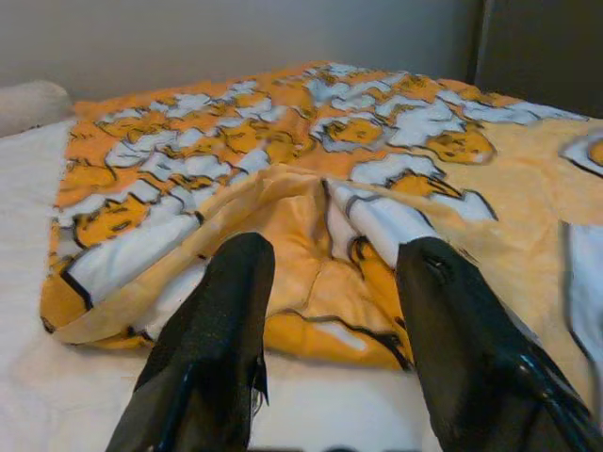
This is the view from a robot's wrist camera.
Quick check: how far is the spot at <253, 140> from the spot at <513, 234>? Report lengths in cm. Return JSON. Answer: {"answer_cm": 49.8}
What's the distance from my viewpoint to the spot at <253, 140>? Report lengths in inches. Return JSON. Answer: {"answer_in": 29.3}
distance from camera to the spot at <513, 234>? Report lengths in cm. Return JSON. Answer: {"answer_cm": 40.8}
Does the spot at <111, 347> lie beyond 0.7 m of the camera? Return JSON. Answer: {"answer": false}
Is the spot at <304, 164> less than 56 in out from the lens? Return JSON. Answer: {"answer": true}
